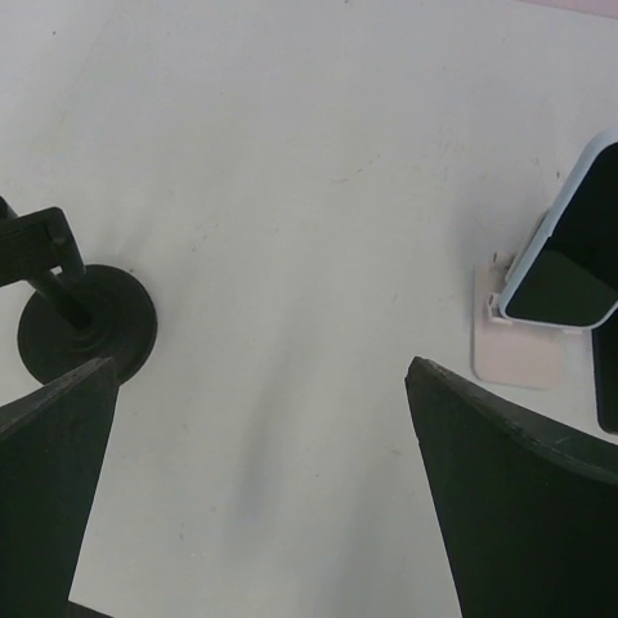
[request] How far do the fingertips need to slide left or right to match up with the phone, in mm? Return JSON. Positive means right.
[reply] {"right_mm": 210}
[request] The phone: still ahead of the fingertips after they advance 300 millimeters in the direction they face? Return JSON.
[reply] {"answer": false}
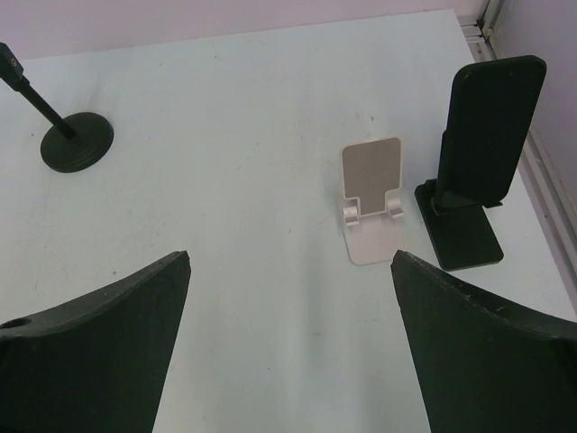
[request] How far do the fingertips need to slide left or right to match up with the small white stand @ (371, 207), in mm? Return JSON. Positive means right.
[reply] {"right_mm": 90}
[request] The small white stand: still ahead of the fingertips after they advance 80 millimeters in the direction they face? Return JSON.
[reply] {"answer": true}
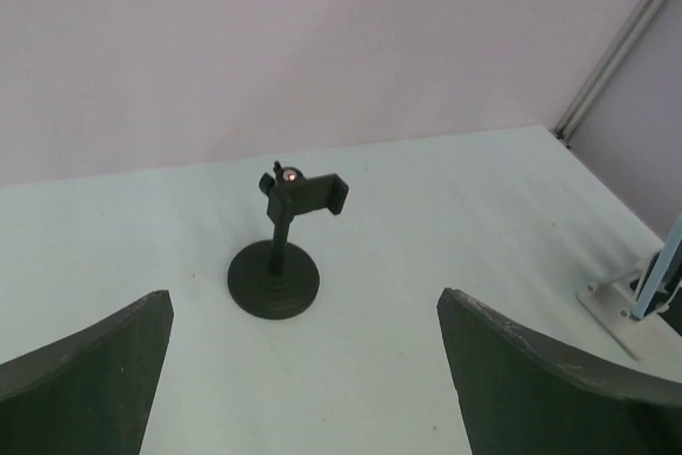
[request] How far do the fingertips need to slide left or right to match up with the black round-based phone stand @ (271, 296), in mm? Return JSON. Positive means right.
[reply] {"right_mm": -43}
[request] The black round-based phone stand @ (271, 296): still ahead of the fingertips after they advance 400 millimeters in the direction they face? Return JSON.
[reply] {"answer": false}
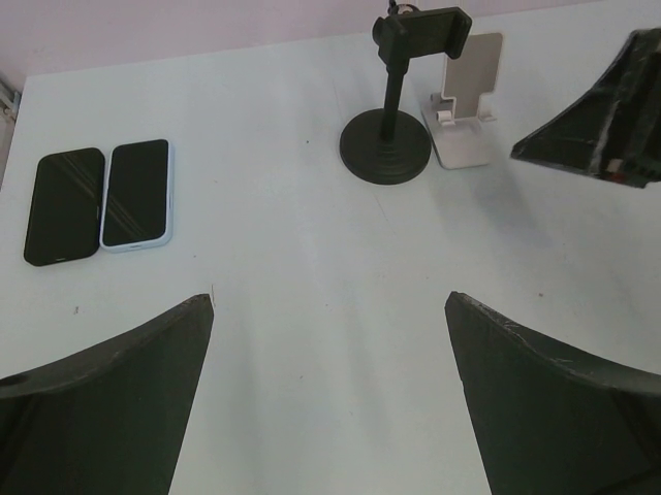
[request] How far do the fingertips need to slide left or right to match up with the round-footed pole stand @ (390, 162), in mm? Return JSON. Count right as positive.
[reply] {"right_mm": 70}
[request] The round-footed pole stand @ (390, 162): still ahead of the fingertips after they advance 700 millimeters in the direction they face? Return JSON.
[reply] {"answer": false}
